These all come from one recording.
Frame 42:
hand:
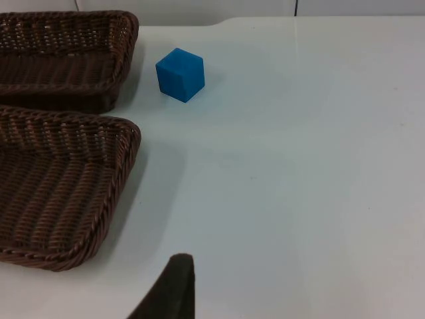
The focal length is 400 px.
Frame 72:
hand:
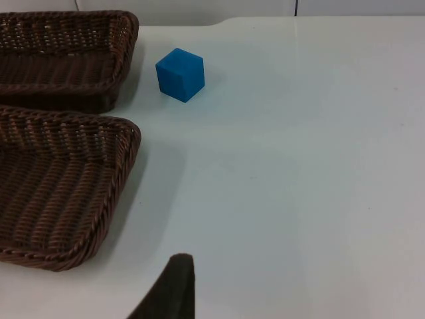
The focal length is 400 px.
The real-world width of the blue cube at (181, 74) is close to 7.7 cm.
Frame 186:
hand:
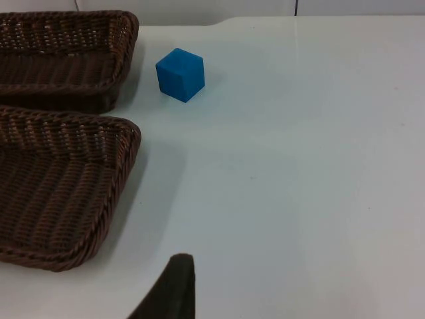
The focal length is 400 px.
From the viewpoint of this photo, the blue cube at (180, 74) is 55.2 cm away.
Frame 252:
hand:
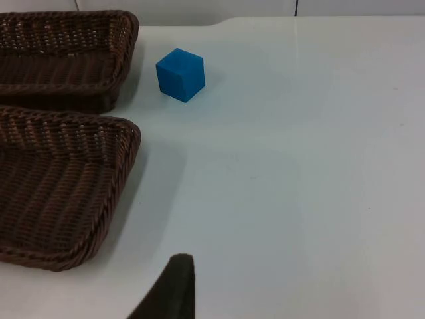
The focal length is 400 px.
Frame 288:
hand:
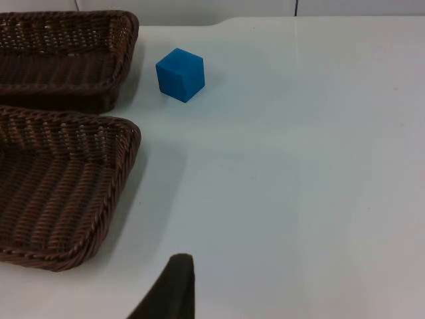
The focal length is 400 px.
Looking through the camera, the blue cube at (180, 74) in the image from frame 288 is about 55.2 cm away.
